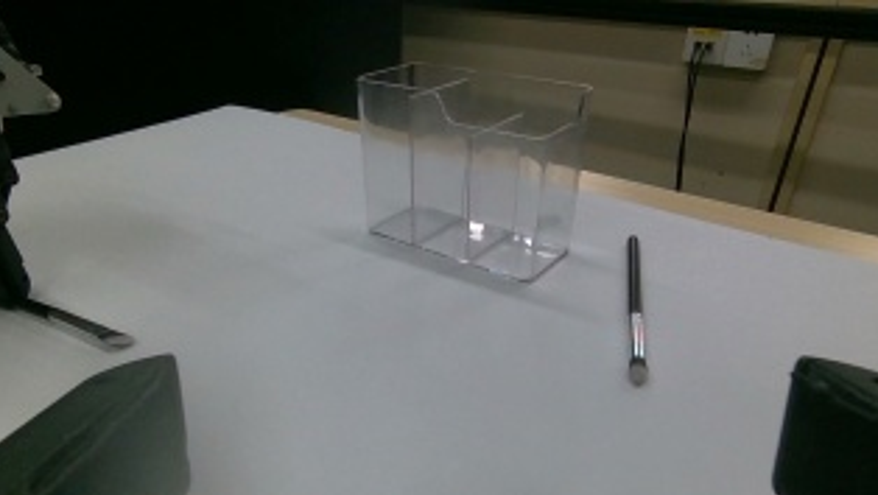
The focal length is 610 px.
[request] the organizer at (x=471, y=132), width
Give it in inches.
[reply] 5
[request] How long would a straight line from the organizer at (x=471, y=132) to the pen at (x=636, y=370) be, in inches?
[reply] 6
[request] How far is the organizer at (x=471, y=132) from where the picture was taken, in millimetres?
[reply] 327
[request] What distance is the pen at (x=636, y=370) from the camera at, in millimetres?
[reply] 280
